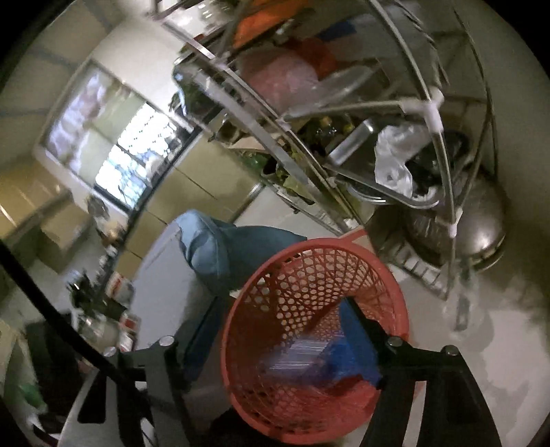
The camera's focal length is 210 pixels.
how far away is the spot at [349, 185] from the camera in this shot
Measure in m. No need to be exact. Tell me briefly.
The spot at [349, 185] sits about 0.4 m away.

the depth at the spot at [200, 201] (m)? No need to be exact. Tell me briefly.
Its depth is about 1.6 m.

Estimate how far from the lens the spot at [178, 275] is. Measure in m. No need to be exact. Tell me briefly.
It's about 0.4 m away.

Which is closer: the spot at [161, 107], the spot at [350, 137]? Tell me briefly.
Closer: the spot at [350, 137]

How far would I have to move to get from the spot at [161, 107] to the spot at [137, 108] in a straight line (m)? No need to be exact. Tell me briefly.
Around 0.3 m.

Please compute the straight-line distance between the spot at [192, 176] and the spot at [350, 137]. Measure in m. No need to be exact. Tell me briefly.
roughly 1.4 m

Say the depth of the spot at [192, 176]. Measure in m. No need to be exact. Tell me briefly.
Estimated at 1.5 m.

